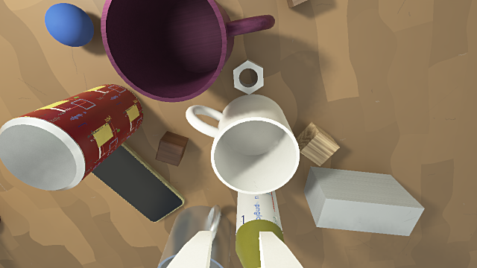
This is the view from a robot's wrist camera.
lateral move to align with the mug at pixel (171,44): 0.07 meters left
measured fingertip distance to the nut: 0.17 meters
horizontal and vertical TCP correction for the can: 0.12 meters left, 0.03 meters up
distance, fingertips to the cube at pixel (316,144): 0.17 meters
